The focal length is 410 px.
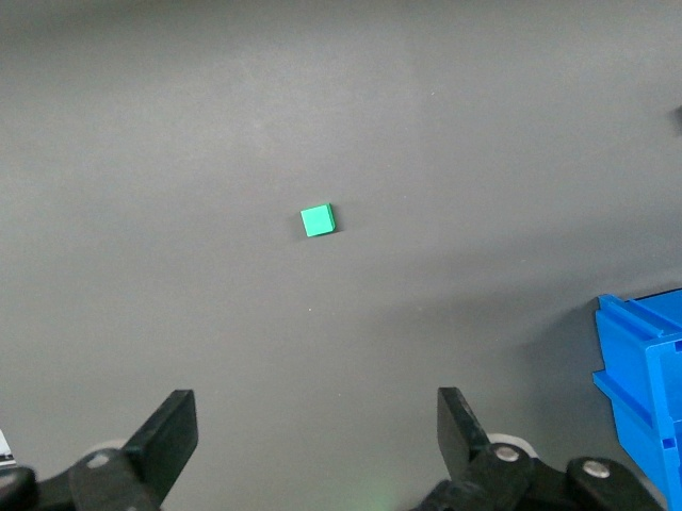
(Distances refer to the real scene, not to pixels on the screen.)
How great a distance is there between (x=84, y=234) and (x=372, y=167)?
1.424ft

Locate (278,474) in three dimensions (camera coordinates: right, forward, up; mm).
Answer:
(-107, 670, -350)

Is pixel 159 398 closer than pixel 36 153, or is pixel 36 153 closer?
pixel 36 153

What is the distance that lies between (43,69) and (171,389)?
493 mm

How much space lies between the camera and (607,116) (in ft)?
1.728

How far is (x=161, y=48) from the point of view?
54.5 cm

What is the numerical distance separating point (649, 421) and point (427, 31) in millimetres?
544

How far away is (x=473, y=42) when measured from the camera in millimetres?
518

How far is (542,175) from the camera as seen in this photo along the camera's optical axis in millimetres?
547

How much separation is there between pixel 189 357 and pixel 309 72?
451 millimetres

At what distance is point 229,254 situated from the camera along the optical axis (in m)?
0.598

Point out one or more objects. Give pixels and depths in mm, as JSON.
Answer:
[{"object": "green cube", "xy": [317, 220], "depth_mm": 563}]

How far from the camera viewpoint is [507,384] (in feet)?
2.006

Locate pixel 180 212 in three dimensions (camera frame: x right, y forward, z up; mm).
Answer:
(-234, 590, 68)

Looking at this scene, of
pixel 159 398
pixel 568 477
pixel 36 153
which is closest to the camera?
pixel 568 477

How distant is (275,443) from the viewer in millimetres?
658

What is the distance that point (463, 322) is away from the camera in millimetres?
596
